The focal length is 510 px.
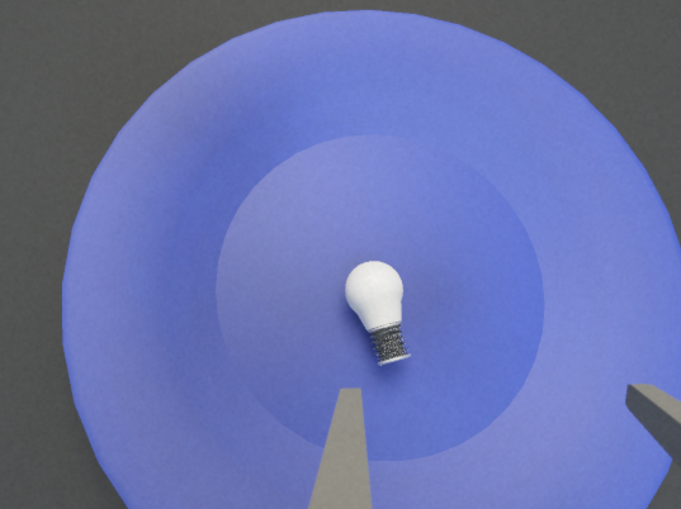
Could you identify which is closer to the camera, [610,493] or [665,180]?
[610,493]

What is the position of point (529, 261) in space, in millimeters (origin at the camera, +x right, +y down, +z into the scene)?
(84, 3, 230)

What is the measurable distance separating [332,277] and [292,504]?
87 millimetres

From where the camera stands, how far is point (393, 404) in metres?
0.207

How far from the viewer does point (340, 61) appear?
0.766ft

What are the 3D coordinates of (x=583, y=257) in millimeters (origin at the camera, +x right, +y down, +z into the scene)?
(107, 1, 227)

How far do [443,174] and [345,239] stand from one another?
0.056 metres

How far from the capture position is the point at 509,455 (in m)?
0.203

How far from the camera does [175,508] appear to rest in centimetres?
17.3

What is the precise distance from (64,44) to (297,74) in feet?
0.368

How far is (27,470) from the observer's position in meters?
0.189

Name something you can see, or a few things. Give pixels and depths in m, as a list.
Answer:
- bulb [378,307]: 0.196 m
- plate [270,333]: 0.209 m

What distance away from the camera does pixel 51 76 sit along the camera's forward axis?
23.3cm

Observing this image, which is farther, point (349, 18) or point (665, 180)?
point (665, 180)

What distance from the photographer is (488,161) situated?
0.239m

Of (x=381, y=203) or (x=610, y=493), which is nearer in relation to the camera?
(x=610, y=493)

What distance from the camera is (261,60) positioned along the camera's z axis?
225 millimetres

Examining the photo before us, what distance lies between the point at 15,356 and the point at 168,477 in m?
0.080
